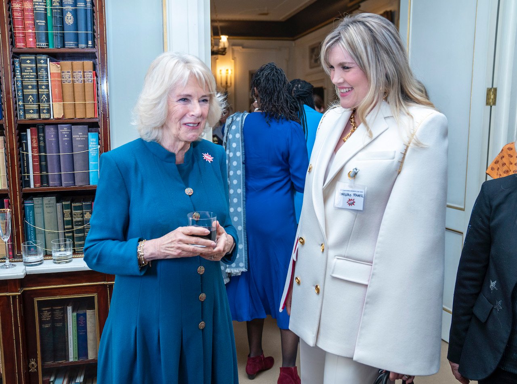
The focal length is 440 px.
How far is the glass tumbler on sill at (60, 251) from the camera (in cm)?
233.0
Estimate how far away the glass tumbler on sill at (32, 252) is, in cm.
230.1
